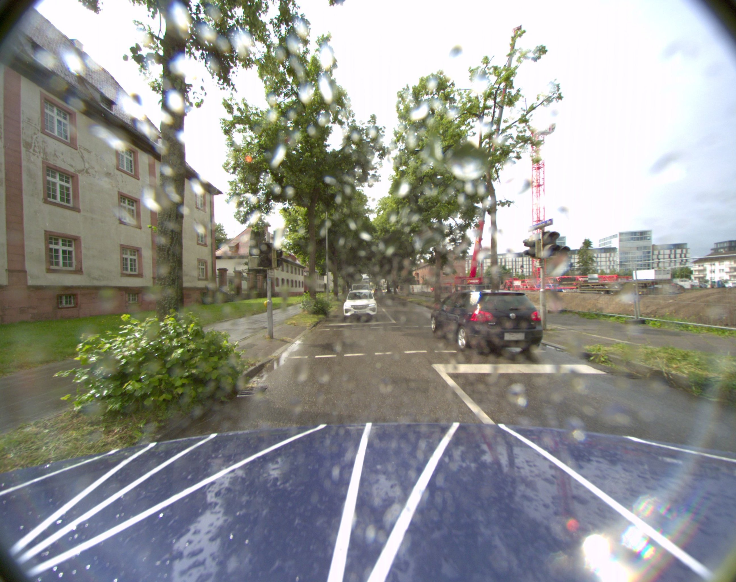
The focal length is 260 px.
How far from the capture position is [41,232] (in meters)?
12.2

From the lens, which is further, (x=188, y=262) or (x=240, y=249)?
(x=240, y=249)

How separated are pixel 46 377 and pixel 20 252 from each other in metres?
12.0

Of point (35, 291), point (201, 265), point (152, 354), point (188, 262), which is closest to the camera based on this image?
point (152, 354)

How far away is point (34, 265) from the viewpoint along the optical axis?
39.0 feet

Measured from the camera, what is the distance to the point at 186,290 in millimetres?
22037

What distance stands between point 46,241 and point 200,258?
11803 mm

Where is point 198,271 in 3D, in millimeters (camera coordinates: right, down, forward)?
(-15785, -2067, 23908)

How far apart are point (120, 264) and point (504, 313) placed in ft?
70.3

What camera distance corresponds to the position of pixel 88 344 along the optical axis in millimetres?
6836

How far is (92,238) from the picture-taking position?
47.7 feet

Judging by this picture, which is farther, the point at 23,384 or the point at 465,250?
the point at 465,250

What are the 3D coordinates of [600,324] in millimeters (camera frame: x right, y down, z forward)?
(8176, 1066, 9155)

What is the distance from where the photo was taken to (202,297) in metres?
24.2

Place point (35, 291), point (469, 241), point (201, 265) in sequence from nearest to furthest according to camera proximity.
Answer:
point (35, 291) < point (469, 241) < point (201, 265)

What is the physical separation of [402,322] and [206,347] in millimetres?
9529

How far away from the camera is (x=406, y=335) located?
8889mm

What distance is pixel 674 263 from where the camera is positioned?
23.6ft

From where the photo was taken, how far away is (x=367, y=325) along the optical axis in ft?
38.1

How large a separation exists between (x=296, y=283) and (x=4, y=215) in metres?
46.7

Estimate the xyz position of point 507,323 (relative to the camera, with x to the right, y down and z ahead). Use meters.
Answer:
(2.50, 0.54, 4.69)

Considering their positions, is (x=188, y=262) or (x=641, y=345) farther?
(x=188, y=262)

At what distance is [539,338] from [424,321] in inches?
302
